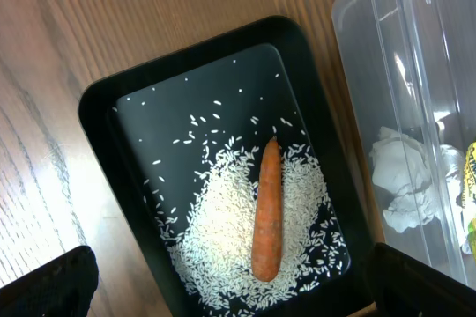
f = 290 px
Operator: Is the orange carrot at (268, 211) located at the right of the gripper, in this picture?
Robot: Yes.
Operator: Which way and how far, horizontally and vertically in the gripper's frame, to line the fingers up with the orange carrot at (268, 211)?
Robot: Right 36 mm; down 83 mm.
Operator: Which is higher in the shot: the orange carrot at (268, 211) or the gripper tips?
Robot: The orange carrot at (268, 211).
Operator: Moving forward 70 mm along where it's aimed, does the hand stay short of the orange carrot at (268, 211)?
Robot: Yes.
